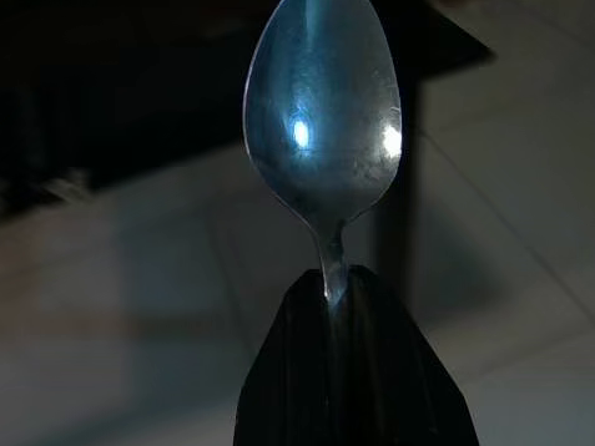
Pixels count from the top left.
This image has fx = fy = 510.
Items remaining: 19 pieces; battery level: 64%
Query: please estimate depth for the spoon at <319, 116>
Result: ~118 millimeters
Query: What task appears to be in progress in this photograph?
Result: Holding a spoon in the gripper
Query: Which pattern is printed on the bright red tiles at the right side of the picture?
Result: The tiles at the right are not bright red; they are pale and appear greyish in the dim light.
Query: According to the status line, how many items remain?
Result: 19 pieces
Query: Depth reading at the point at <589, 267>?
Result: ~877 millimeters
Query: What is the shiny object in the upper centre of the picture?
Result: It is a metal spoon.
